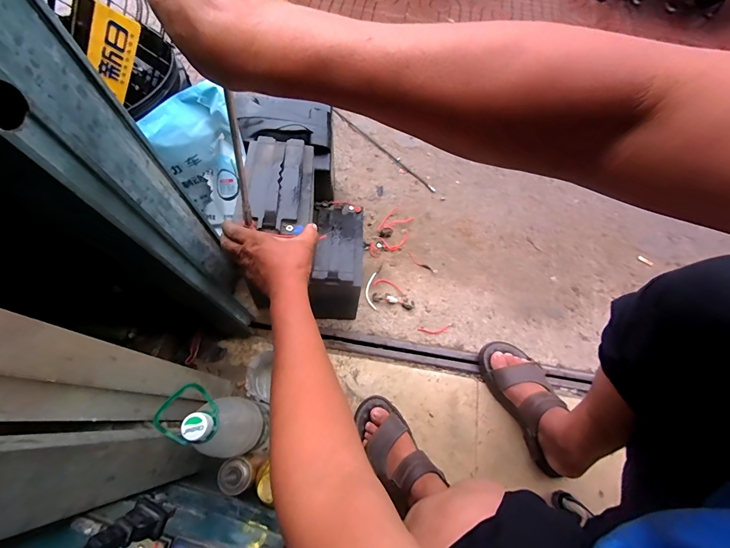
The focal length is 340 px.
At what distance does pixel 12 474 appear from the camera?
0.247m

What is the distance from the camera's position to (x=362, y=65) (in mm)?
225

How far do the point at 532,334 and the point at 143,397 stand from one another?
804 millimetres

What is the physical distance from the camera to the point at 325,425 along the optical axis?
0.982 ft

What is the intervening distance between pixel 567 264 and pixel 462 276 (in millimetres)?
322

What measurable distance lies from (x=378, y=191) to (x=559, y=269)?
1.868ft

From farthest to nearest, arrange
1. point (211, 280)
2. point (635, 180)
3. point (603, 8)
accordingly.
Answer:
1. point (603, 8)
2. point (211, 280)
3. point (635, 180)

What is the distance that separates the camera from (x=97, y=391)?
1.138ft

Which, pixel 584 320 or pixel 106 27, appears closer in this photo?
pixel 106 27

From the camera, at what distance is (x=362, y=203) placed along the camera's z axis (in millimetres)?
1064

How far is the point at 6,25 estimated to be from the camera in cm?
29.7

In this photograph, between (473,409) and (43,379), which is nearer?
(43,379)

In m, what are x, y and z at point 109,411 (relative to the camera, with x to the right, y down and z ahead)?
(-0.285, 0.153, 0.379)

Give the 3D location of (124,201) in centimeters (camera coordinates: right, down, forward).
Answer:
(-25.2, -7.7, 35.6)

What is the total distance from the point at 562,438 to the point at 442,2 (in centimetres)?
198.4

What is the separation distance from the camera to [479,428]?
72.7cm

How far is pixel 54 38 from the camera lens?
1.101ft

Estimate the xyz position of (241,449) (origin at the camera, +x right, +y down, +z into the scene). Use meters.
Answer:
(-0.188, 0.267, 0.516)

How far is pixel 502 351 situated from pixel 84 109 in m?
0.806

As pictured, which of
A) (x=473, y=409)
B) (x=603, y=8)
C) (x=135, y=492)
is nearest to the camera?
(x=135, y=492)

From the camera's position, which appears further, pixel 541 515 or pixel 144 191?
pixel 144 191

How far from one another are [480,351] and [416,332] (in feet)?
0.500

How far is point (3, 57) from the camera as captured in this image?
300 mm
